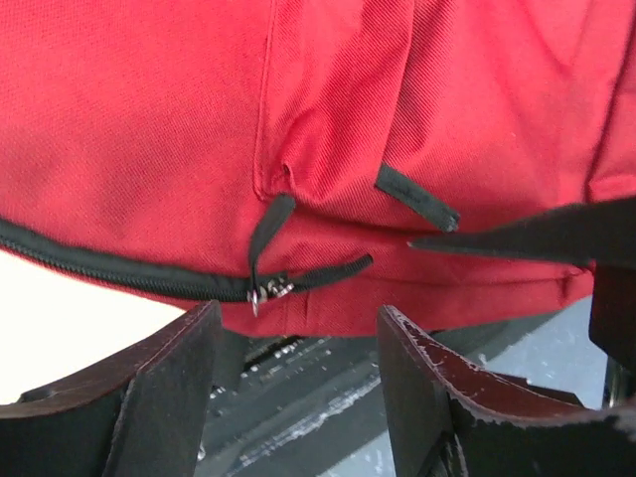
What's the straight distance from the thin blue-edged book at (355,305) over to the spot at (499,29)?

I can't find the thin blue-edged book in this picture.

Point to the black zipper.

(92,266)

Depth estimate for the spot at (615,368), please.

0.173 meters

